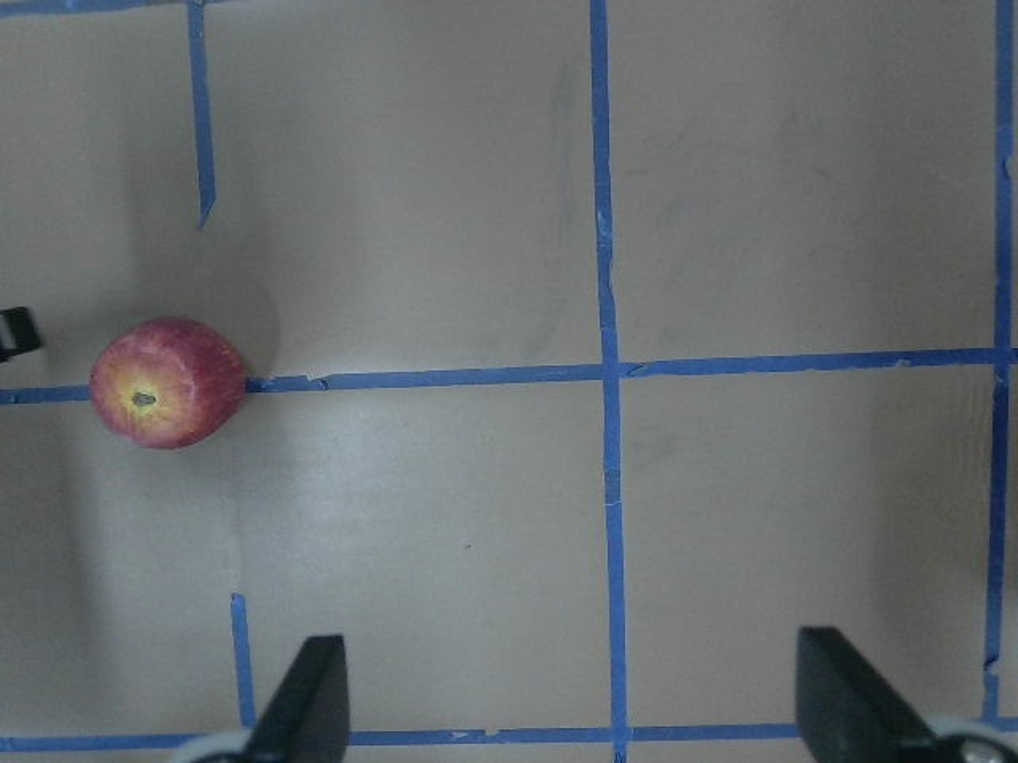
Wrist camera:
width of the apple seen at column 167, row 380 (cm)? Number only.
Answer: 7.8
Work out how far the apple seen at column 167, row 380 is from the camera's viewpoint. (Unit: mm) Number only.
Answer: 412
